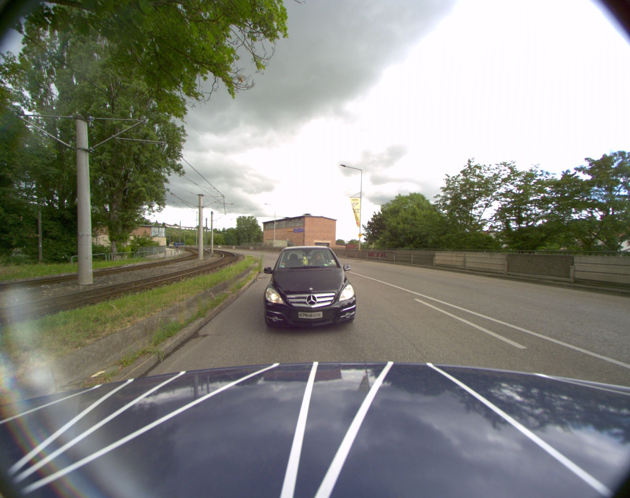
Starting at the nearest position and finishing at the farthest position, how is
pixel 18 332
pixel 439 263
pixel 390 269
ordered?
pixel 18 332 → pixel 439 263 → pixel 390 269

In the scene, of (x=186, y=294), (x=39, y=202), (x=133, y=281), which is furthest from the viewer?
(x=39, y=202)

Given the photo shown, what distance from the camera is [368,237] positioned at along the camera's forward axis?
1395 inches

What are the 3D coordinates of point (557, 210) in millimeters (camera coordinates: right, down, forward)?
(14610, -2469, 13367)

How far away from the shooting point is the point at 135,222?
22.1 m

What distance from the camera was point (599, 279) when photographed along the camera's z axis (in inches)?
259

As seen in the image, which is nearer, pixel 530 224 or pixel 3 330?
pixel 3 330

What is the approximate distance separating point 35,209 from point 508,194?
3722 cm

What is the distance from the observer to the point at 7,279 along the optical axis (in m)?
10.3

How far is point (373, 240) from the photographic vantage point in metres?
34.1

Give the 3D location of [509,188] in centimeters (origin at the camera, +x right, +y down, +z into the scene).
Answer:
(1476, -483, 1691)

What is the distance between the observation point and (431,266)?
13.7 meters

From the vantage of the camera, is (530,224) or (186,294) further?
(530,224)

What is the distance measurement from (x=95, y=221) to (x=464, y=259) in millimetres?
36153

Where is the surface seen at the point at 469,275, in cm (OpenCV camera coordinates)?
(732, 113, 1056)

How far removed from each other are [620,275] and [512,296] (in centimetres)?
265

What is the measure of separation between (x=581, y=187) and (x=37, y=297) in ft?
80.4

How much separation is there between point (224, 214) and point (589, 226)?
39.7 metres

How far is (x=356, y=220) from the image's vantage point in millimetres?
26241

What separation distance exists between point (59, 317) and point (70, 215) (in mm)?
22422

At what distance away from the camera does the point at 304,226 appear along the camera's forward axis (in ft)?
181

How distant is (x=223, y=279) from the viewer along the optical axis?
9.16 m

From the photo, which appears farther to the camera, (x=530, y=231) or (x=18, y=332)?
(x=530, y=231)
